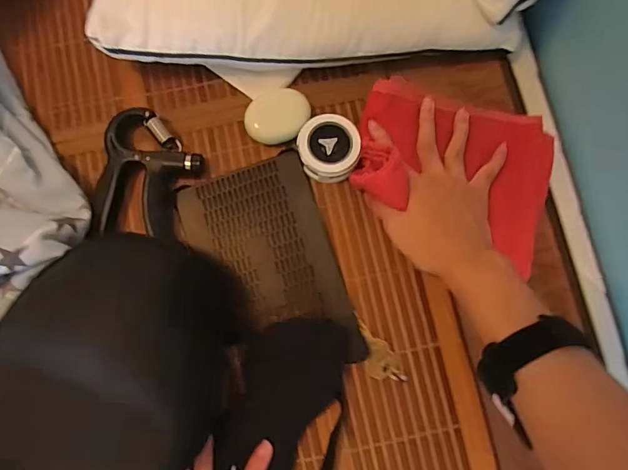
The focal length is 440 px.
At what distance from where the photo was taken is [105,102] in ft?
1.464

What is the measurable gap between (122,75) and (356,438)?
1.372 feet

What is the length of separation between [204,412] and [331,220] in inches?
8.12

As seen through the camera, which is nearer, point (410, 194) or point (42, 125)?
point (410, 194)

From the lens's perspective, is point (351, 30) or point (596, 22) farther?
point (596, 22)

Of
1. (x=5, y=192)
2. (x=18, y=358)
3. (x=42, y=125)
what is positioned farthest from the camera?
(x=42, y=125)

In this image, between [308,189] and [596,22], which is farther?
[596,22]

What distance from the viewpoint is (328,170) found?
1.358 ft

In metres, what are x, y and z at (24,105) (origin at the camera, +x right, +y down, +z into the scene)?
(-0.283, -0.127, 0.433)

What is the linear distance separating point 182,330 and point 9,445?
0.148 m

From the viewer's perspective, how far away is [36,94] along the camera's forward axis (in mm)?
446

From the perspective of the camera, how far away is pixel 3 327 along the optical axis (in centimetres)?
33.3

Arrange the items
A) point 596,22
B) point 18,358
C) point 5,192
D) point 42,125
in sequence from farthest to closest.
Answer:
point 596,22
point 42,125
point 5,192
point 18,358

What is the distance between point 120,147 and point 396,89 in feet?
0.891

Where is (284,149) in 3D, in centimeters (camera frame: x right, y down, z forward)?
(-2.9, -8.4, 43.2)

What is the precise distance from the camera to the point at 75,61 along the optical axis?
17.95 inches

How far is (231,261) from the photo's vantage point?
0.422 meters

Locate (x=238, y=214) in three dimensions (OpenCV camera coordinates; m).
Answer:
(-0.074, -0.020, 0.429)

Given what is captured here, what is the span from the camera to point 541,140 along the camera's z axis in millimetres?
428

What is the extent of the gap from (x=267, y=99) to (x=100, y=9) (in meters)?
0.164

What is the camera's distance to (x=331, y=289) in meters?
0.415

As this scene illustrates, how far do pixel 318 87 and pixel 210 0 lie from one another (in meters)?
0.127

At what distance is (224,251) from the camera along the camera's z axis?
423 millimetres
